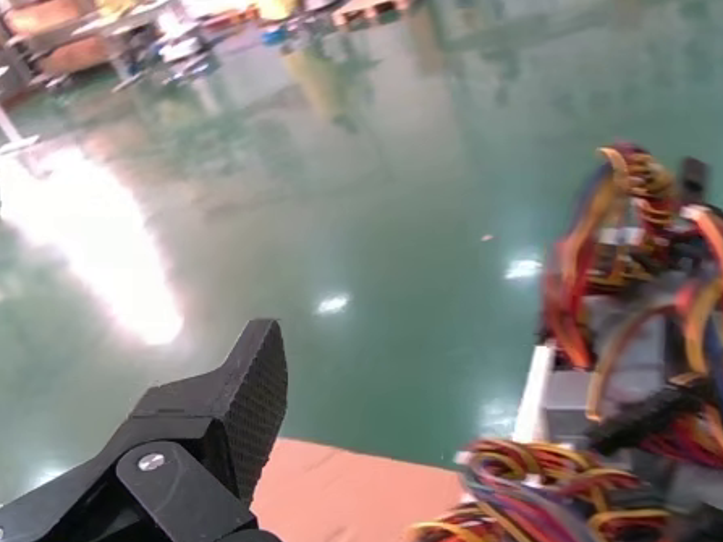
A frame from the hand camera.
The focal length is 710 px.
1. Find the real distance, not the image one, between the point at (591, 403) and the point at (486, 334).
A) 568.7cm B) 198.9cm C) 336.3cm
B)
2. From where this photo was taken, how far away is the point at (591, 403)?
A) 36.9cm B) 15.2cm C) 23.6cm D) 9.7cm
A)
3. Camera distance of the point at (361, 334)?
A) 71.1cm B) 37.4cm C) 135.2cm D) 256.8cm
D)
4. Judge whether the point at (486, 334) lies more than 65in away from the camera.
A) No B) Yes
B)
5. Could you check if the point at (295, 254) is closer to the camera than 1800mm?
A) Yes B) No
B)
